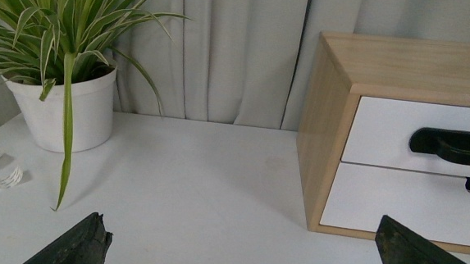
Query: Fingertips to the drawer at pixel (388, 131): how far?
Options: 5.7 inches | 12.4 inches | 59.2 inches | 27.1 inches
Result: 12.4 inches
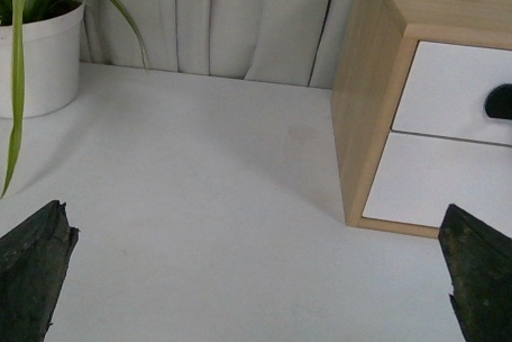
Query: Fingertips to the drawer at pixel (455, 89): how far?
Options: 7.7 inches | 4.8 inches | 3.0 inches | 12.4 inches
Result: 12.4 inches
